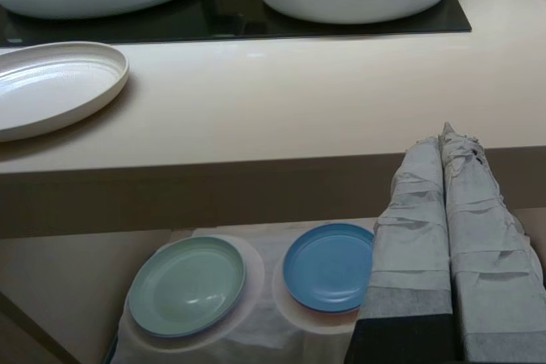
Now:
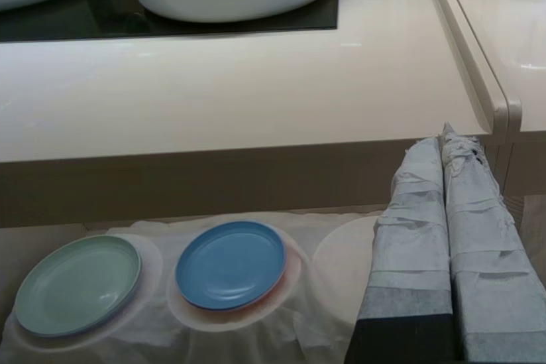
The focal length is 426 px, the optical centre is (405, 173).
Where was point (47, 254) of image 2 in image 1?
[149, 254]
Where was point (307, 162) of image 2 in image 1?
[497, 166]
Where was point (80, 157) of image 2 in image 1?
[279, 160]
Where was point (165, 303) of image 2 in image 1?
[274, 305]
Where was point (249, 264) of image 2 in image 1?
[351, 266]
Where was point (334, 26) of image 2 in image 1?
[466, 28]
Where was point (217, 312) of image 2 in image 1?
[328, 314]
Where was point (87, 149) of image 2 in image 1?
[283, 152]
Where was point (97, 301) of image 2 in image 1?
[206, 302]
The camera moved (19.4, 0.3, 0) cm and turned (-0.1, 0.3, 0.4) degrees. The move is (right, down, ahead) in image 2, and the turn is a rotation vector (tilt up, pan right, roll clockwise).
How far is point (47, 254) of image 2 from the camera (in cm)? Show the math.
Same point in image 1: (149, 254)
Lens distortion: small
Without the rotation = (149, 254) rotated by (0.1, -0.3, -0.4) degrees = (147, 255)
Parallax in x = 147 − 47 = 100 px
Pixels from centre = 147 − 405 = -258 px
Depth = (focal length × move right − pixels from centre × move ahead) / parallax = (426 × 19.4 − (-258) × 0) / 100 = (8264.4 − 0) / 100 = 8264.4 / 100 = 82.6 cm
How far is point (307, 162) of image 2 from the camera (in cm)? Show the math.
Same point in image 1: (497, 166)
Lens distortion: small
Without the rotation = (497, 166) rotated by (0.1, -0.3, -0.4) degrees = (495, 165)
Parallax in x = 495 − 307 = 188 px
Pixels from centre = 495 − 405 = 90 px
Depth = (focal length × move right − pixels from centre × move ahead) / parallax = (426 × 19.4 − 90 × 0) / 188 = (8264.4 − 0) / 188 = 8264.4 / 188 = 44.0 cm
